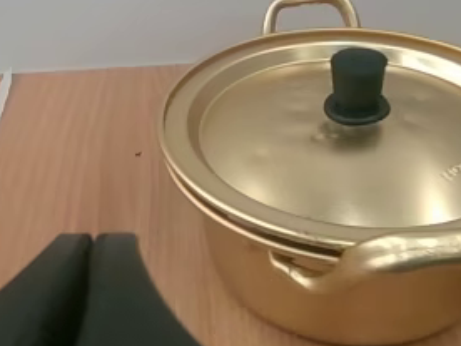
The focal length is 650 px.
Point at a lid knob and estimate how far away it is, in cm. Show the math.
Pixel: (356, 102)
Opposite edges: (357, 47), (357, 124)
Apparent span = 124 - 47 = 77 px
Physical span ~ 3.2 cm
Distance = focal length * physical span / apparent span = 650 * 3.2 / 77 = 27.0 cm
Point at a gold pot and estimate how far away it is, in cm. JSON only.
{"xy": [368, 171], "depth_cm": 24.9}
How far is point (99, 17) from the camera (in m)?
0.480
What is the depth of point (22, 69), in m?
0.505
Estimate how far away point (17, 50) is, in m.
0.496
